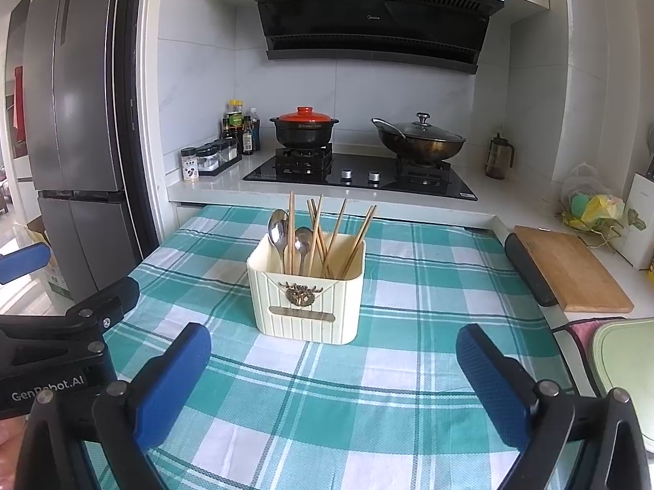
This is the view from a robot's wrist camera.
- I'm wondering whether the red-lidded pot at pixel x=306, y=127 is less wide than 10 cm.
A: Yes
B: No
- B
- Which is the more faraway one, the wooden board at pixel x=581, y=282 or the stove at pixel x=319, y=167?
A: the wooden board
B: the stove
- B
- Kindly provide the distance between the fridge at pixel x=96, y=228 and the wooden board at pixel x=581, y=282.
A: 155.8 cm
B: 23.3 cm
C: 82.7 cm
D: 43.9 cm
- A
- What is the direct line distance between the red-lidded pot at pixel x=306, y=127 and the stove at pixel x=319, y=167?
A: 7.1 cm
B: 3.4 cm
C: 14.5 cm
- C
